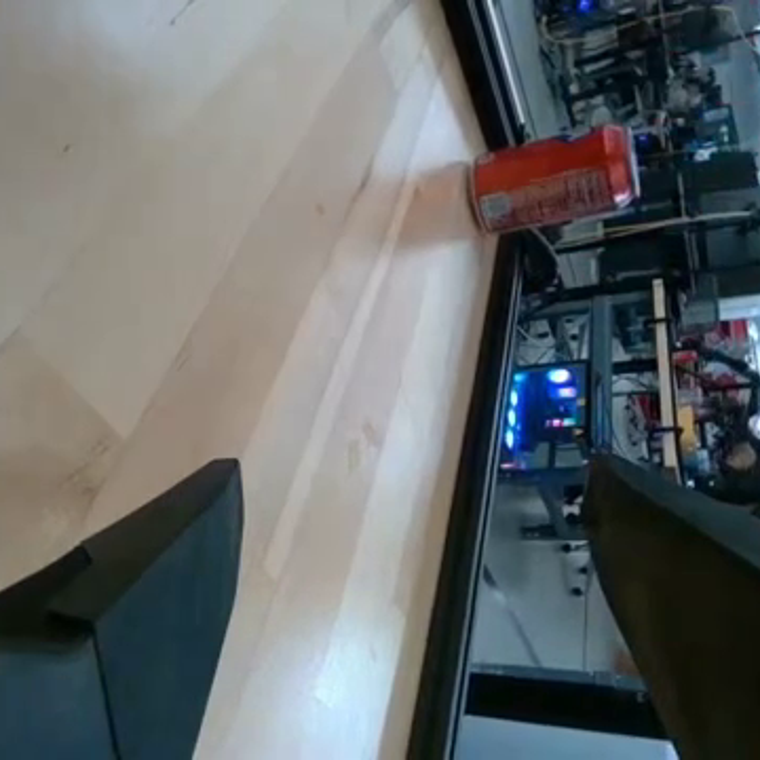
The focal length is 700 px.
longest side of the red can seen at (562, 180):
12.1 cm
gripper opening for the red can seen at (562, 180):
6.3 cm
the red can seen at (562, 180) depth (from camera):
51.3 cm
